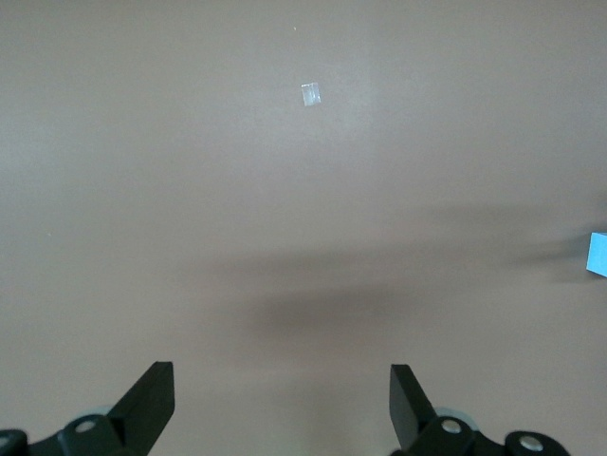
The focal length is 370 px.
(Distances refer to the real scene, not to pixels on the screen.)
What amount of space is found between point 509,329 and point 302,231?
0.376m

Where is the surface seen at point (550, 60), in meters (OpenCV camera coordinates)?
(0.347, -0.244, 0.518)

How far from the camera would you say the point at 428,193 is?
0.562 metres

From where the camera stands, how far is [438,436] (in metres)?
0.100

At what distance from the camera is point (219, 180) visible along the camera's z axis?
1.872 ft

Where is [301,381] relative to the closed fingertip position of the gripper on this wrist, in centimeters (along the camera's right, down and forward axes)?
(0.1, 19.5, 46.8)

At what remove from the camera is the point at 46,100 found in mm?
558

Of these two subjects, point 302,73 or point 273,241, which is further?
point 273,241

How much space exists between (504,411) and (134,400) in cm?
69.3

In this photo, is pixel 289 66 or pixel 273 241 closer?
pixel 289 66

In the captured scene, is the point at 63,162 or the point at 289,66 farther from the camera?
the point at 63,162

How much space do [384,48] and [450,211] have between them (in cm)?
25.9

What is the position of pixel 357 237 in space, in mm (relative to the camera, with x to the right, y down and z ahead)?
(80, 9, 579)

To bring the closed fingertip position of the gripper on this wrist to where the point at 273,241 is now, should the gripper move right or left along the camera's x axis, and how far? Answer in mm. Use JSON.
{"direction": "left", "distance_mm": 42}

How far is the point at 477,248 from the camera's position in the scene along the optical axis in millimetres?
575

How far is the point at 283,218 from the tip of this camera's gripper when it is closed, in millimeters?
423

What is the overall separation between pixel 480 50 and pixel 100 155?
1.934 ft

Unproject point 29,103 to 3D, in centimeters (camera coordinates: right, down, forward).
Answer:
(-42.5, -19.8, 56.0)

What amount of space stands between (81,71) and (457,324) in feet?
2.322

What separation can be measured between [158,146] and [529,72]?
55.8cm

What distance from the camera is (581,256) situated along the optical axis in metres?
0.570

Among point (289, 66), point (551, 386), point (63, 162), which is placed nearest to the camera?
point (289, 66)

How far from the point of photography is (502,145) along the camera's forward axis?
1.784 ft

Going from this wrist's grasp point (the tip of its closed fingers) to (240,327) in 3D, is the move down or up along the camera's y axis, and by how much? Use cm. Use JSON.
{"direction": "down", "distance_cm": 9.7}

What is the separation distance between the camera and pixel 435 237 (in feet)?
1.885

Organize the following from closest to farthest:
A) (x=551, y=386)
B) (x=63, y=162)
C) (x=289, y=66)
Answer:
(x=289, y=66) → (x=63, y=162) → (x=551, y=386)

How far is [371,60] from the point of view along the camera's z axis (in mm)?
528
